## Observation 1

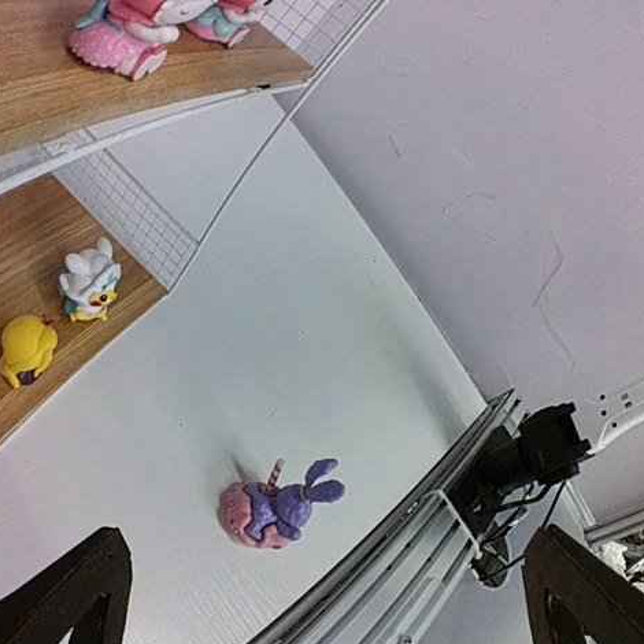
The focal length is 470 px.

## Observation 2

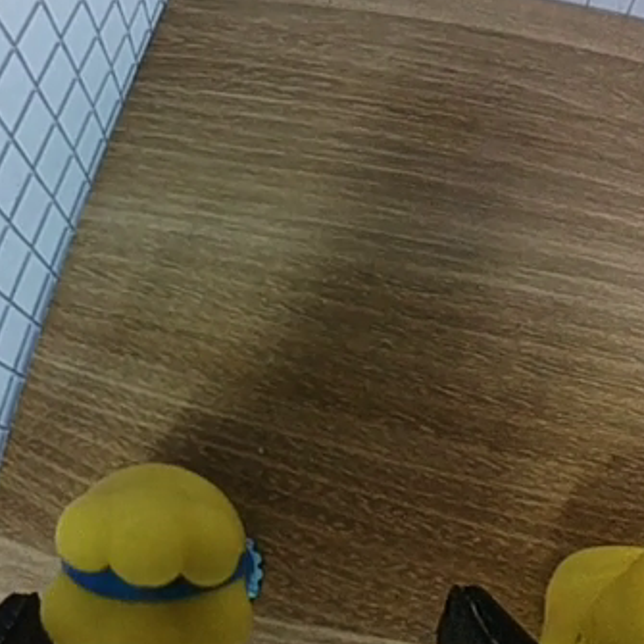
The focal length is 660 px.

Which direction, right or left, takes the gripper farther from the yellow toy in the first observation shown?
right
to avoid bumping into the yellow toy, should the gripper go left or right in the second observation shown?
right
